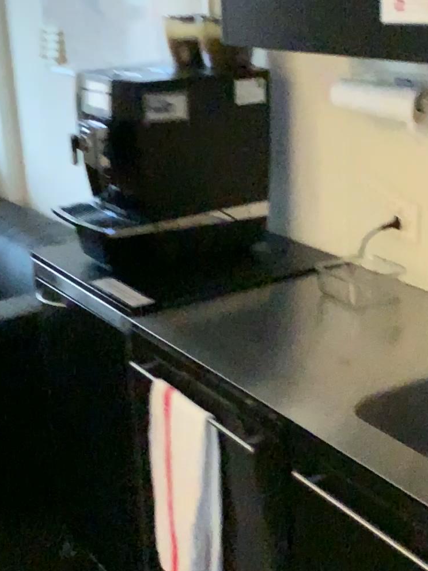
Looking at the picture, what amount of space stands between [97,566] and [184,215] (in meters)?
1.04

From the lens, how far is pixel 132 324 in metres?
1.97

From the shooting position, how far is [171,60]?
7.93 feet

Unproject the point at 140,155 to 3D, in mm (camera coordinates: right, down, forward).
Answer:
(-171, -306, 2178)

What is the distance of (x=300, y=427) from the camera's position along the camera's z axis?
58.3 inches

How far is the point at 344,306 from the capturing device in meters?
2.00

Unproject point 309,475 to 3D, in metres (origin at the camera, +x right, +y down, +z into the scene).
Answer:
(0.15, 0.30, 1.47)

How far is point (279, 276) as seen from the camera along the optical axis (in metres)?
2.23

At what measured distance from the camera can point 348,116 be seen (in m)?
2.13

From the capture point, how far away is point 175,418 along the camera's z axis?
1.74m

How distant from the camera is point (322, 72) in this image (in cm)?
220

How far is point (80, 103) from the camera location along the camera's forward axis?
3.39 m

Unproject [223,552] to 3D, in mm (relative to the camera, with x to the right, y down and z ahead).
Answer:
(18, 520, 1799)
